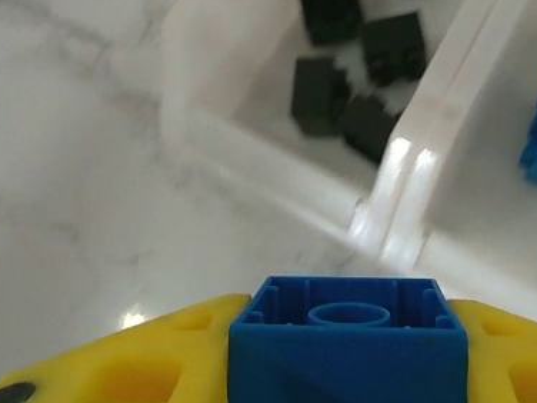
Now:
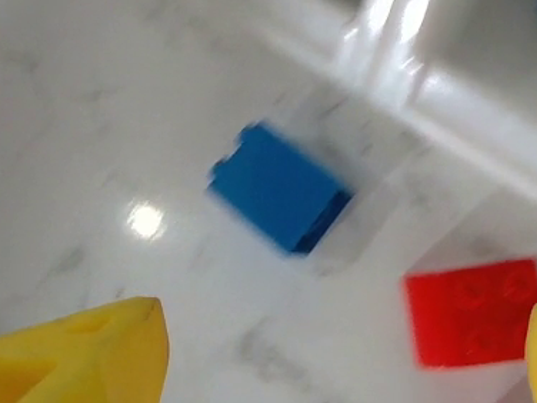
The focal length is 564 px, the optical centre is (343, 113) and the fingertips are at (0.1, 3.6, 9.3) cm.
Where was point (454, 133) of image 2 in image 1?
[455, 289]
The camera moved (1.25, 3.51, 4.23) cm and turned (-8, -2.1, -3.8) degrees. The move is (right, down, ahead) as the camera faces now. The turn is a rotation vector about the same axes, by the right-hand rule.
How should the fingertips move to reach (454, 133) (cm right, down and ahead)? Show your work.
In image 1: (455, 289)
Lens distortion: small
With the camera's turn undone = (455, 289) rotated by (8, 2.1, 3.8) degrees = (463, 214)
Parallax in y = 214 - 133 = 81 px
Pixels from centre = 214 - 113 = 101 px
Depth = (focal length * move down - pixels from centre * move ahead) / parallax = (564 * 3.51 - 101 * 4.23) / 81 = (1979.64 - 427.23) / 81 = 1552.41 / 81 = 19.2 cm
Right of the camera = (x - centre x) * depth / focal length = (454 - 343) * 19.2 / 564 = 3.8 cm
Down from the camera = (y - centre y) * depth / focal length = (133 - 113) * 19.2 / 564 = 0.7 cm
From the fingertips = (right, down, depth) - fingertips = (3.8, 0.7, 19.2) - (0.1, 3.6, 9.3) = (3.7, -2.9, 9.9) cm
Between the fingers? no
